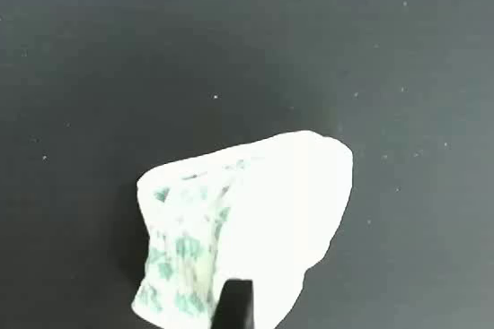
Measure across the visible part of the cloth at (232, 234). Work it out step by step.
True span: about 13.6 cm
Endpoints: (147, 231), (331, 239)
Span in pixels = sqrt((331 - 147)^2 + (239 - 231)^2) = 184 px
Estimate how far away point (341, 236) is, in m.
0.534
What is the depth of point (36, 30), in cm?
40.3
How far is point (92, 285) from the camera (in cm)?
49.8
